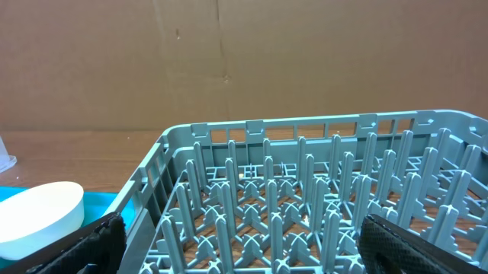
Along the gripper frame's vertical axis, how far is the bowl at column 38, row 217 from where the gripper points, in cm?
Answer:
16.1 cm down
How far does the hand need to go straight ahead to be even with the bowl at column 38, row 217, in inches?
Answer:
6.9 in
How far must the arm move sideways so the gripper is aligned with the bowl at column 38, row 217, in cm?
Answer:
27.0 cm left
